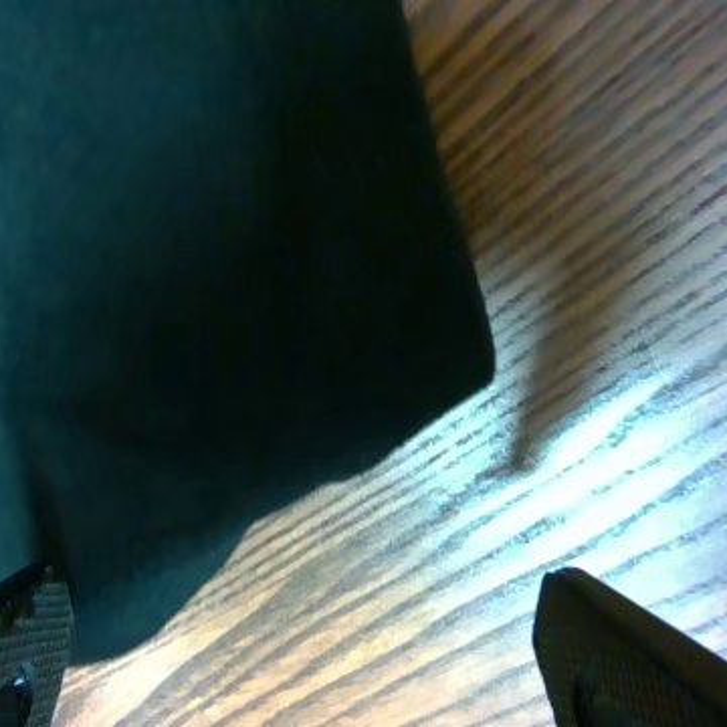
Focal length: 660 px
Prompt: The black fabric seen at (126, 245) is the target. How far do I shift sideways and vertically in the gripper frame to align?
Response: You'd move 0.026 meters left and 0.046 meters up.

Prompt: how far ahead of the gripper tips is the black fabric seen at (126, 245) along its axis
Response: 0.023 meters in the pointing direction.

